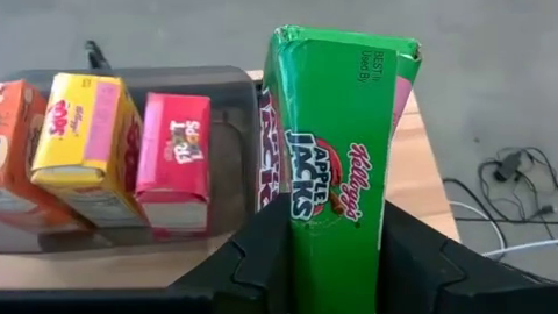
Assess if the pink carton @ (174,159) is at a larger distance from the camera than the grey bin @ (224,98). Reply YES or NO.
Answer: NO
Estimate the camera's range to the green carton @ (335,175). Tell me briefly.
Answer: 8.2 cm or so.
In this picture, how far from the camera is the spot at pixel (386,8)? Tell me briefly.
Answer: Roughly 164.5 cm from the viewpoint.
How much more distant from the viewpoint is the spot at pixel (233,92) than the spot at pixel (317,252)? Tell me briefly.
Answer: Just about 30.2 cm.
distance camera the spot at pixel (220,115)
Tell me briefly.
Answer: I'd estimate 38.6 cm.
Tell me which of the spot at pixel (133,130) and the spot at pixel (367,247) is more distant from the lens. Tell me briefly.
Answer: My answer is the spot at pixel (133,130).
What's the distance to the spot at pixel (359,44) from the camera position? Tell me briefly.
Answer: 8.0 cm from the camera.
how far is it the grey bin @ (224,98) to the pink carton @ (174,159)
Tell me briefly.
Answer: Best guess: 17.1 cm.
